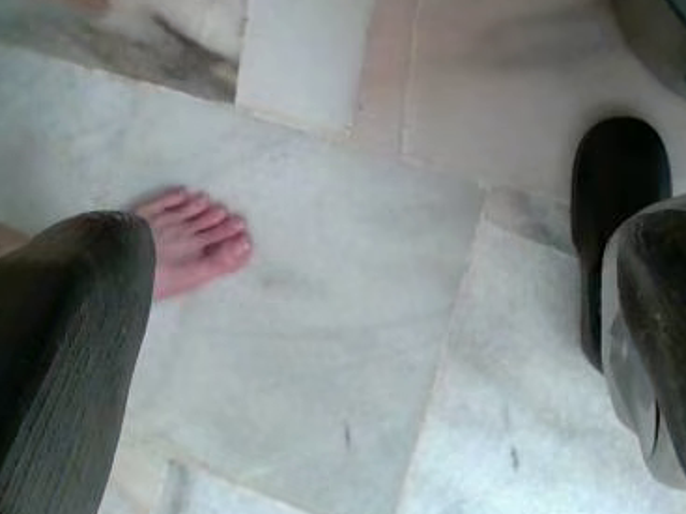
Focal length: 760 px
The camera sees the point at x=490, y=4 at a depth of 604mm.
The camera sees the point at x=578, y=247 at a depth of 604mm.
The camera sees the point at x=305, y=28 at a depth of 640mm.
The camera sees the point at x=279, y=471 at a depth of 690mm.
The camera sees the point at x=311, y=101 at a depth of 647mm.
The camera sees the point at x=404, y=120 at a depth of 632mm.
